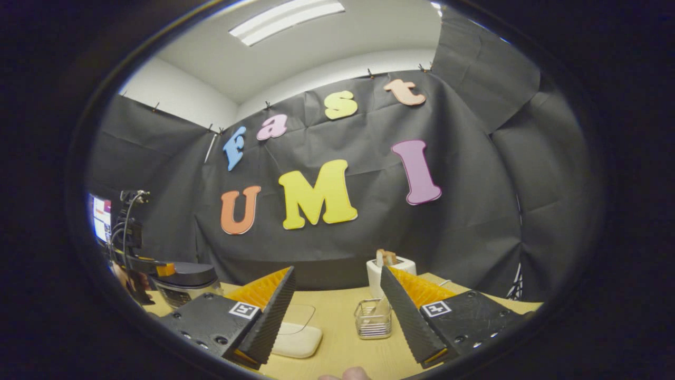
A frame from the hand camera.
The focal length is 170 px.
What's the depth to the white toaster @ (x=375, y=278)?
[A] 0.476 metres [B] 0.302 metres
A
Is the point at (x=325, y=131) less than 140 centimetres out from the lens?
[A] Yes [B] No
A
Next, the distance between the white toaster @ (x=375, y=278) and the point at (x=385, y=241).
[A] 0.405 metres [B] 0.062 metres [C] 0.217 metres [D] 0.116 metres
C
